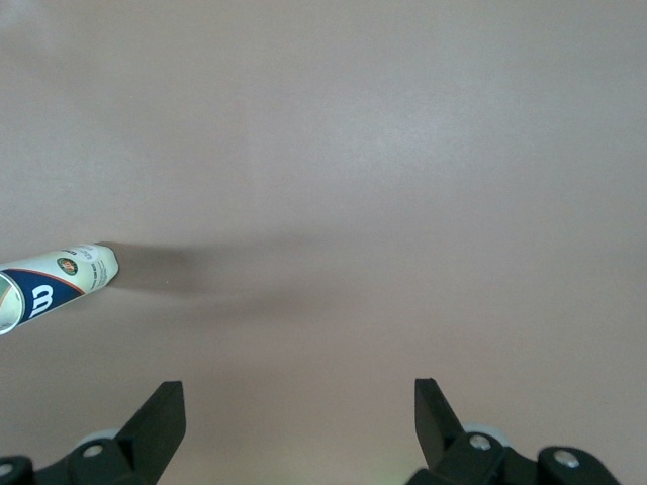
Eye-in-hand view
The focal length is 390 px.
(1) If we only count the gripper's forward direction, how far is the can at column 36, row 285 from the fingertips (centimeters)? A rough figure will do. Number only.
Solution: 29
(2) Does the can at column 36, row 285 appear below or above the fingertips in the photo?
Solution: above
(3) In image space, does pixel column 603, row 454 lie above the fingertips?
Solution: no
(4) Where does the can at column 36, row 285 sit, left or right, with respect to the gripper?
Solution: left
